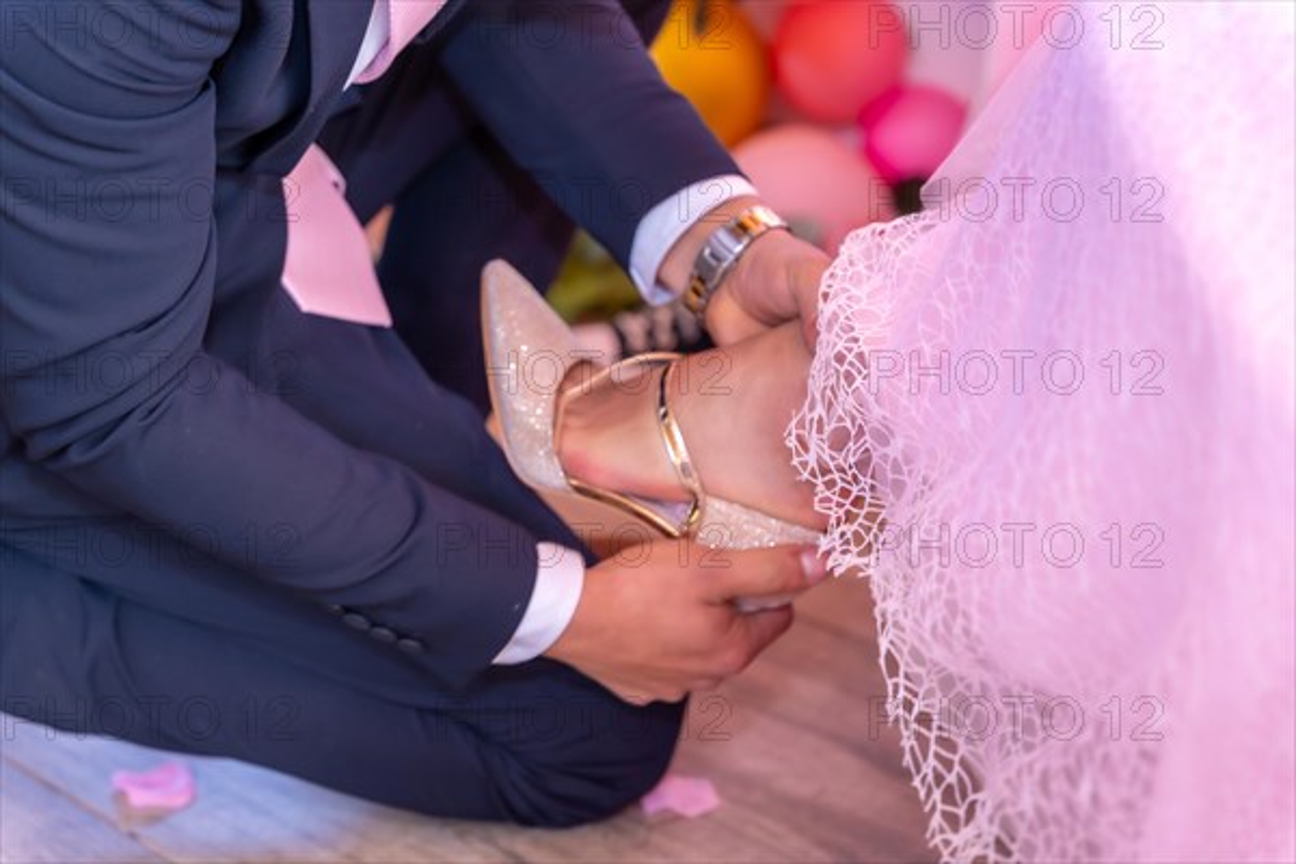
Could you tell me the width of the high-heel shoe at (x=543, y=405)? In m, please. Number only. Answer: 0.09
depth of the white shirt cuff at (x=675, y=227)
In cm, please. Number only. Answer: 132
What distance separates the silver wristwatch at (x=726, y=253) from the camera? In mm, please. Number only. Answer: 1301
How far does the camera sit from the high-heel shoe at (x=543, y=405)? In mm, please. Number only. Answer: 1283
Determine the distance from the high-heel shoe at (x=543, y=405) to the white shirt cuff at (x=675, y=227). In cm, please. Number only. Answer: 12
